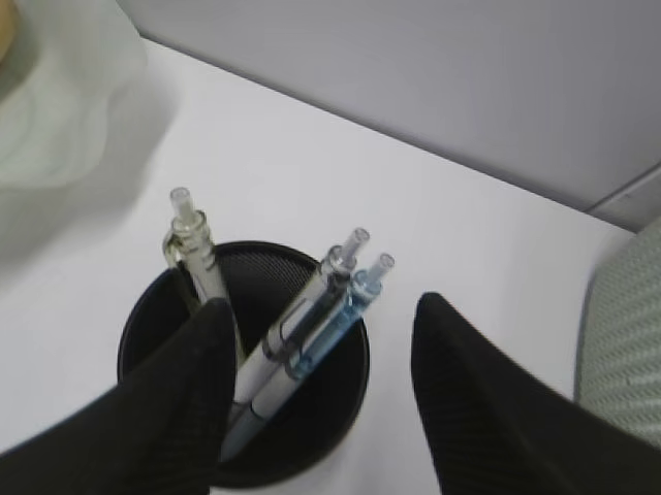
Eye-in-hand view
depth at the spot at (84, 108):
27.6 cm
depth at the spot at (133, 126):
29.9 cm
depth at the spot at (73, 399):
23.7 cm
